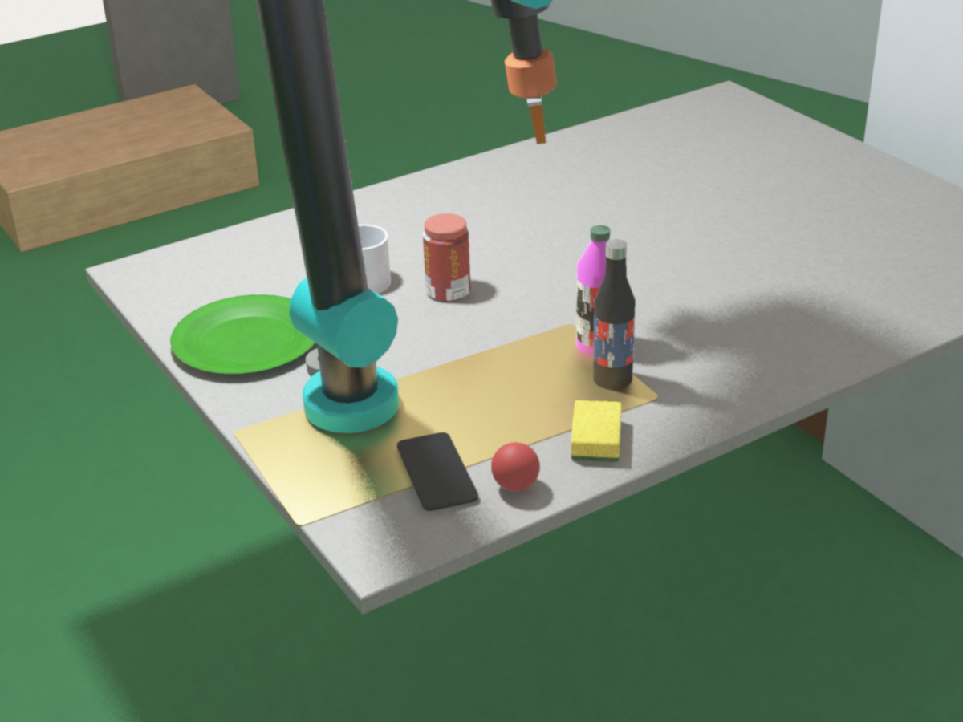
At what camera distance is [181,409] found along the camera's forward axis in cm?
367.3

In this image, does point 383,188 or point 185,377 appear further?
point 383,188

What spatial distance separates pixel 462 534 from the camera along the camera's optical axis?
6.013ft

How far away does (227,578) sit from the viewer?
3114mm

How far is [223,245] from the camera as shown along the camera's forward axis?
2522mm

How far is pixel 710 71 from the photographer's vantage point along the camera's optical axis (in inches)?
218.31

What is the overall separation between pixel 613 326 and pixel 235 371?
58.2cm

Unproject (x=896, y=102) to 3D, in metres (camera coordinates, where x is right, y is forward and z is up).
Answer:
(0.843, 2.846, 0.526)

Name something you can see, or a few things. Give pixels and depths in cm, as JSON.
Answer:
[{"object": "plate", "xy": [239, 335], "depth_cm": 225.5}, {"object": "bottle", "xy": [614, 322], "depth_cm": 203.7}]

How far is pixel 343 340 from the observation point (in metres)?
1.93

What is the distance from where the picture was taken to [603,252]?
210.3cm

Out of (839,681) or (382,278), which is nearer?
(382,278)

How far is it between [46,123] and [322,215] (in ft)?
10.54

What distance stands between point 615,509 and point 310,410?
1396mm

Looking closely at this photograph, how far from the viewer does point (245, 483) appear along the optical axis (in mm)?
3402

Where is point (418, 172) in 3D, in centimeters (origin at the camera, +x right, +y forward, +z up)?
(-12.4, 275.5, 37.0)

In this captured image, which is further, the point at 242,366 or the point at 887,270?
the point at 887,270

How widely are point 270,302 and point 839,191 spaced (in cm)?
109.5
